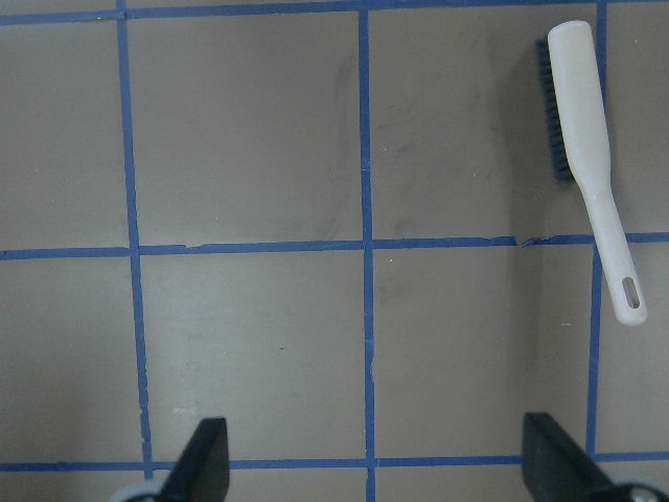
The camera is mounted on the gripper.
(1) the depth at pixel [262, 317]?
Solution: 51.5 centimeters
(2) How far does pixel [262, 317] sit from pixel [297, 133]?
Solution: 19.6 centimeters
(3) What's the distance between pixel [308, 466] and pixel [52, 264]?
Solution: 35.2 centimeters
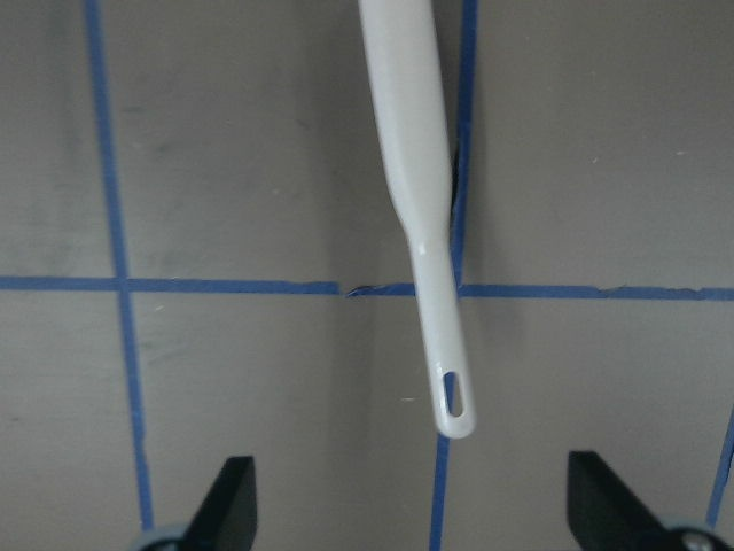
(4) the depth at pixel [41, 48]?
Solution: 33.5 centimeters
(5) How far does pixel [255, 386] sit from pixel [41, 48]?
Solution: 26.9 centimeters
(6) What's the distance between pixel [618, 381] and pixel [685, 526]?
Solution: 15.6 centimeters
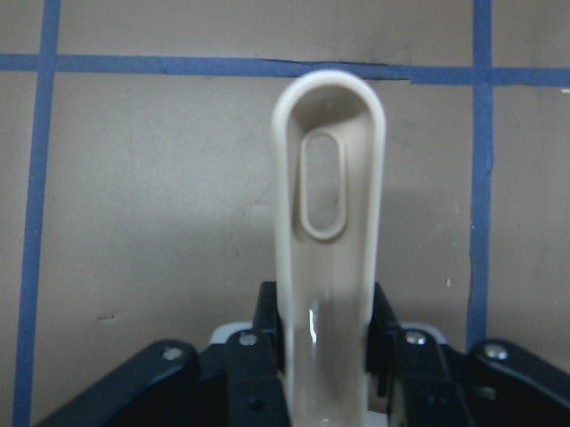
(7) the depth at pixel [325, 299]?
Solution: 15.0 centimeters
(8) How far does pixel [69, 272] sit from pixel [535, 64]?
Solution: 27.9 centimeters
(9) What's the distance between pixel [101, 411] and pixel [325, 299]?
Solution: 8.5 centimeters
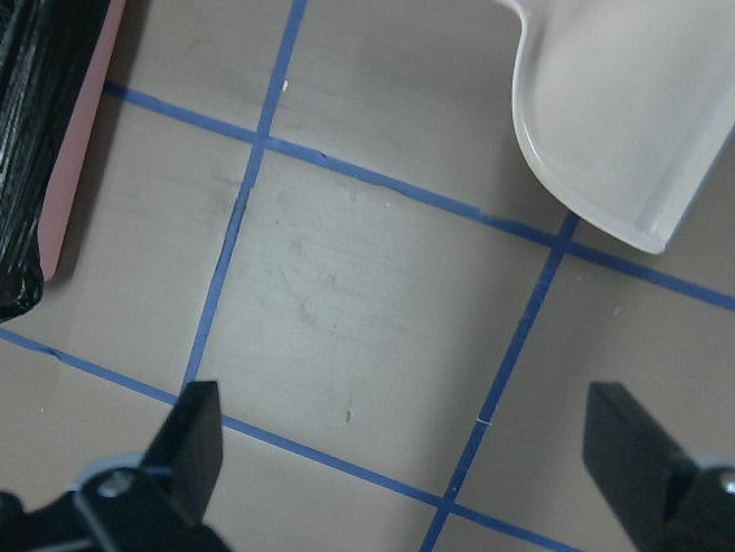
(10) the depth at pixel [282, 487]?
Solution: 49.8 centimeters
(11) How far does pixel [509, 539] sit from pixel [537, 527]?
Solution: 2.5 centimeters
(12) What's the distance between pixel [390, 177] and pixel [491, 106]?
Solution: 8.9 centimeters
